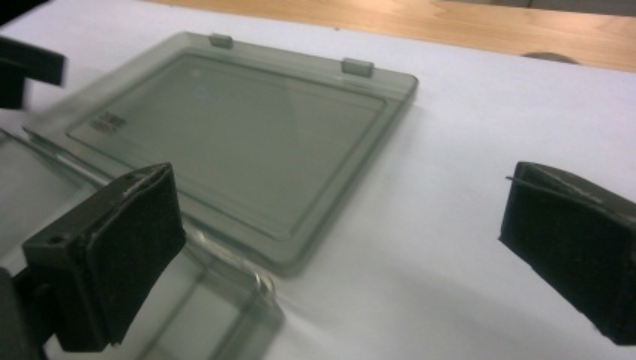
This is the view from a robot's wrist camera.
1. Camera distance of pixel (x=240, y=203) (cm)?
17.3 centimeters
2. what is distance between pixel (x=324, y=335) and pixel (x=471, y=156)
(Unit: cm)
11.5 centimeters
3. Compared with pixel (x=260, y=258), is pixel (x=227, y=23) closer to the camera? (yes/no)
no
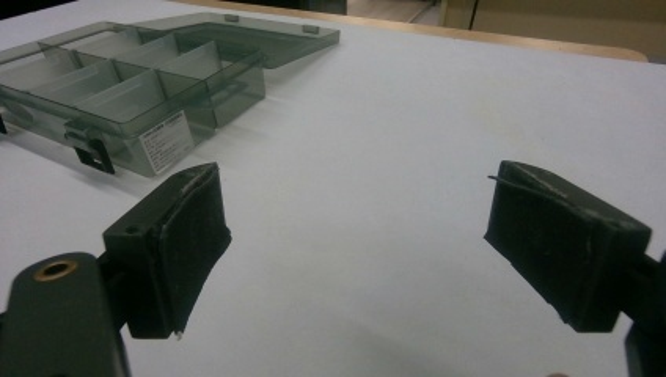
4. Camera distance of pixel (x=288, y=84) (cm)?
31.4 centimeters
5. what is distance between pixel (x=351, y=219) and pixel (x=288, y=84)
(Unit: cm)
17.8 centimeters
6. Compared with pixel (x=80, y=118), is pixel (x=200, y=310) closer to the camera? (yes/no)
yes
